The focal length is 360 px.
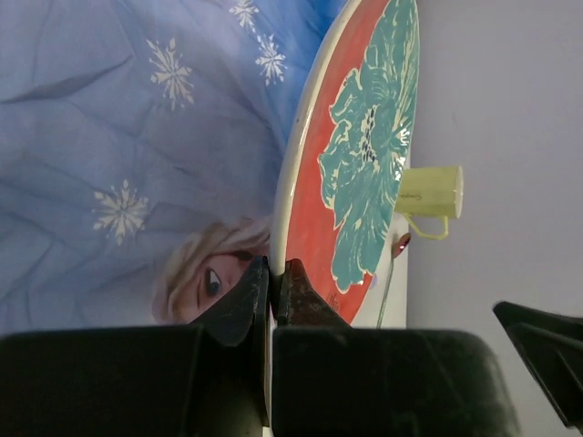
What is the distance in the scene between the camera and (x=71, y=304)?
174mm

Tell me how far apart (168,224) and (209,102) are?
89 millimetres

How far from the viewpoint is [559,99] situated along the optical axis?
2.083ft

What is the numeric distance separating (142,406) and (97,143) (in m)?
0.181

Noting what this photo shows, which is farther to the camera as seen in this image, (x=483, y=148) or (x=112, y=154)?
(x=483, y=148)

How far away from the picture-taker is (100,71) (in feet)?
0.581

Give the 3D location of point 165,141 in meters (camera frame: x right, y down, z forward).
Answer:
(-0.077, -0.049, 0.213)

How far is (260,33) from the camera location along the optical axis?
0.934 ft

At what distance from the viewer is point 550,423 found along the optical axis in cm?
66.8

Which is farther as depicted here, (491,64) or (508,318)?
(491,64)

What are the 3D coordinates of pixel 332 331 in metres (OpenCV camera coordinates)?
(0.004, 0.010, 0.034)

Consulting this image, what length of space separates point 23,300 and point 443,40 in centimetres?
83.2

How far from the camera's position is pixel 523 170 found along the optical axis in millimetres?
670

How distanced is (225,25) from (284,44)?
0.077 metres

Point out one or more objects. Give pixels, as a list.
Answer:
- plate [364,155]

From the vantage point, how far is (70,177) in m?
0.170

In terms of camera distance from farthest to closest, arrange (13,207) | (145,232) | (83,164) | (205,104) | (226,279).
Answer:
(226,279), (205,104), (145,232), (83,164), (13,207)

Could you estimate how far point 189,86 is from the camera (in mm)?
226
